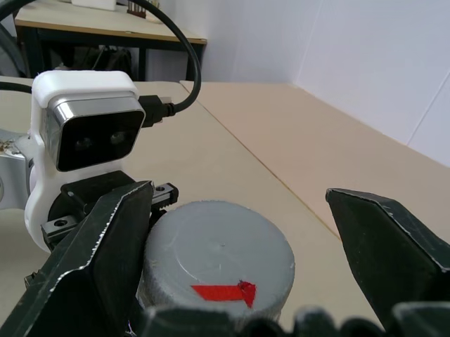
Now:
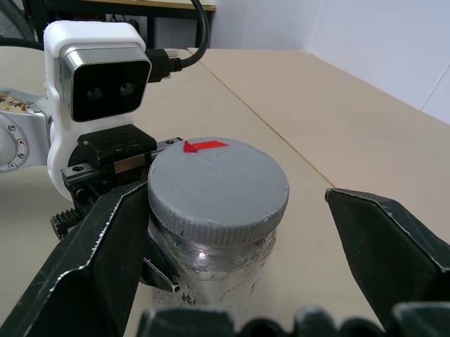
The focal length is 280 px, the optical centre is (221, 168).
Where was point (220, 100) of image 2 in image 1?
[212, 135]
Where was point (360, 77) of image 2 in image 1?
[348, 112]
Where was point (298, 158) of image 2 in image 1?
[292, 197]
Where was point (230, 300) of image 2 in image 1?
out of view
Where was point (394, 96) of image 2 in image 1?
[382, 131]
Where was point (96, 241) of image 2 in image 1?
on the gripper
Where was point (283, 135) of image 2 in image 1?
[276, 172]
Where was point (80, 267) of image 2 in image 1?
on the gripper
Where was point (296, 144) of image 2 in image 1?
[289, 182]
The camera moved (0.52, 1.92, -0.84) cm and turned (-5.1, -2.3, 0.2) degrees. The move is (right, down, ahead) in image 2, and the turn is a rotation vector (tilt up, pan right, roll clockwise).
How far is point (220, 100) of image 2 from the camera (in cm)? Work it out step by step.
Same point in image 1: (212, 135)
Lens distortion: small
With the camera's turn undone = (212, 135) rotated by (5.1, 2.3, -0.2) degrees = (223, 109)
Parallax in y = 109 - 100 = 9 px, too small to triangulate
Depth by eye ≈ 49.2 cm
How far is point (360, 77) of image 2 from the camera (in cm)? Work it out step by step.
Same point in image 1: (348, 112)
Lens distortion: small
With the camera's turn undone = (348, 112) rotated by (5.1, 2.3, -0.2) degrees = (365, 84)
Parallax in y = 84 - 77 = 7 px, too small to triangulate
Depth by eye ≈ 68.9 cm
